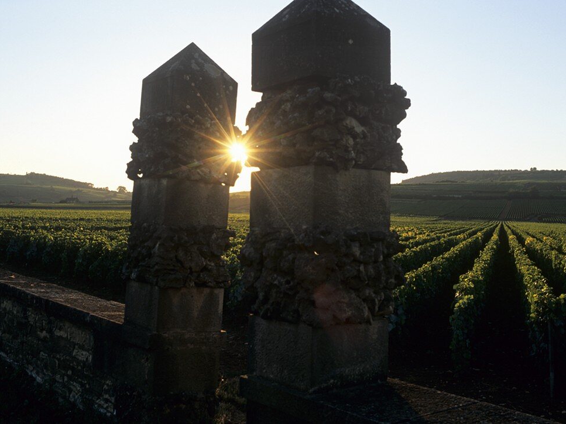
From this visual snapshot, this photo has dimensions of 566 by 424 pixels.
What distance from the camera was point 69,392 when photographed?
5615 millimetres

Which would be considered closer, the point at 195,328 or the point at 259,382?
the point at 259,382

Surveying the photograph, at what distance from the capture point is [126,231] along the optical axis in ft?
81.7

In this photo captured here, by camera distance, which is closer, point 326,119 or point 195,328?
point 326,119

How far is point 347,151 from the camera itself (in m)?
3.11

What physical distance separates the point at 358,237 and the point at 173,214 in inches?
91.4

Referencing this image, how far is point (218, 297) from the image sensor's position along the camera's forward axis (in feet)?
16.8

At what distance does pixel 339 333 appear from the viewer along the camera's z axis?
3.12 metres

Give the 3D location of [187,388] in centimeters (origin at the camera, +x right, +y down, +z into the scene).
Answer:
(-93, 172, 489)

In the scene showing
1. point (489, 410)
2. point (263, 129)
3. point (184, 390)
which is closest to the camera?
point (489, 410)

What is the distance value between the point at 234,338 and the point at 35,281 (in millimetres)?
3544

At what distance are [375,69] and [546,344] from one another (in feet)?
23.3

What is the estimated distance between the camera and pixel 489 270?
52.2 feet

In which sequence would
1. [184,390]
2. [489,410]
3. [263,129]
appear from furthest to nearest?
[184,390] > [263,129] > [489,410]

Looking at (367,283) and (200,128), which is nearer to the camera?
(367,283)

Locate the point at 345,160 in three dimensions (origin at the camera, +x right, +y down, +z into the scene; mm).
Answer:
(382, -317, 3106)

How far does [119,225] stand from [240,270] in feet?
73.3

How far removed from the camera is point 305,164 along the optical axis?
315cm

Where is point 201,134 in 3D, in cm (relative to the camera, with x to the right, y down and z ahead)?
(-82, -79, 507)

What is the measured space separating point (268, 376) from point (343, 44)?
7.29 feet

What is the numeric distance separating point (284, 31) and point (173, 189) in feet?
6.95

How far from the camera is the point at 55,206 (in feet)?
232

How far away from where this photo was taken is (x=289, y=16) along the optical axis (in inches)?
132
